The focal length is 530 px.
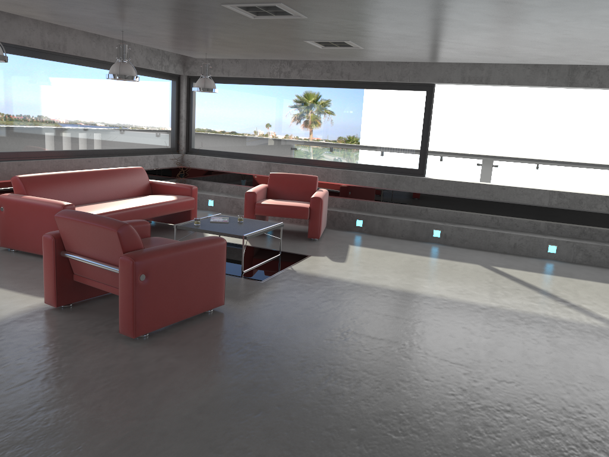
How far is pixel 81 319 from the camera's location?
436cm

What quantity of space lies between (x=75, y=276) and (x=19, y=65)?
4.00 metres

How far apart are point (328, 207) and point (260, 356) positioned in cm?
546

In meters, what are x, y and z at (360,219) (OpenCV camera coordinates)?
(0.93, -0.15, 8.71)

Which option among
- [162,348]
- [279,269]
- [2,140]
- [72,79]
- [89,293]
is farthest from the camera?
[72,79]

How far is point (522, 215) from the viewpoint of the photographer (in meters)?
8.10

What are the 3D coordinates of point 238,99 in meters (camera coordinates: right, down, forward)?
(-1.23, -2.42, 9.88)

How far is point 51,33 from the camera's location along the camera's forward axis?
721 centimetres

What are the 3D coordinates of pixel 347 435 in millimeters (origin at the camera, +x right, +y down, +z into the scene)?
(242, 1162, 2964)

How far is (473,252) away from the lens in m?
7.79

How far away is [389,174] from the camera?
8879mm

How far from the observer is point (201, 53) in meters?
8.02

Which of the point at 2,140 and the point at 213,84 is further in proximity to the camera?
the point at 213,84

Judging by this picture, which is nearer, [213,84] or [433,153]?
[213,84]

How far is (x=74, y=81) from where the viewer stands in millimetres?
7870

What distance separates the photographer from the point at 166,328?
4.29 m

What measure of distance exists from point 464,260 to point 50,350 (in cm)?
535

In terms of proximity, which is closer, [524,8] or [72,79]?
[524,8]

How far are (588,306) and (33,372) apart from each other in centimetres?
522

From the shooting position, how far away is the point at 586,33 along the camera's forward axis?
15.3ft

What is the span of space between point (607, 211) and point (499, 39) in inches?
150

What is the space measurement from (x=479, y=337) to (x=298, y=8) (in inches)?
125

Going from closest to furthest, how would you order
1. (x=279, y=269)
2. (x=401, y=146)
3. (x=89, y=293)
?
(x=89, y=293) < (x=279, y=269) < (x=401, y=146)
